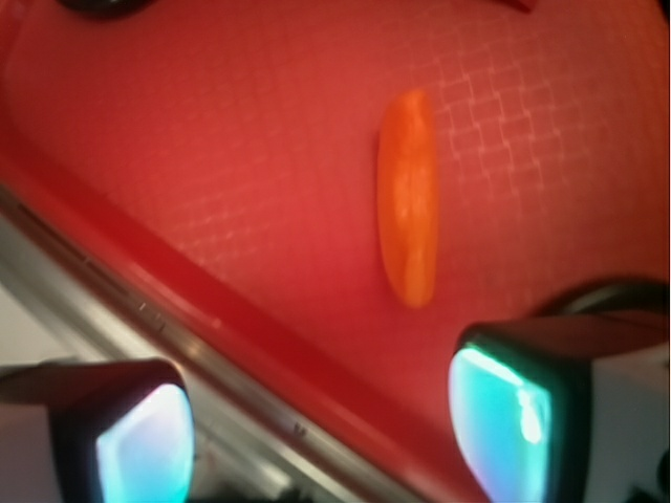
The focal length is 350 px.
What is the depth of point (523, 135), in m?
0.11
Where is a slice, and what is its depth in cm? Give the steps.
Location: (407, 209)
Opposite edges: (375, 199), (439, 199)
Span in pixels = 439 - 375 = 64 px
Actual span: about 1.9 cm
Depth = focal length * actual span / span in pixels = 350 * 1.9 / 64 = 10.4 cm
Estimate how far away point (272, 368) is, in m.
0.13
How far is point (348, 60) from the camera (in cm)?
11.6
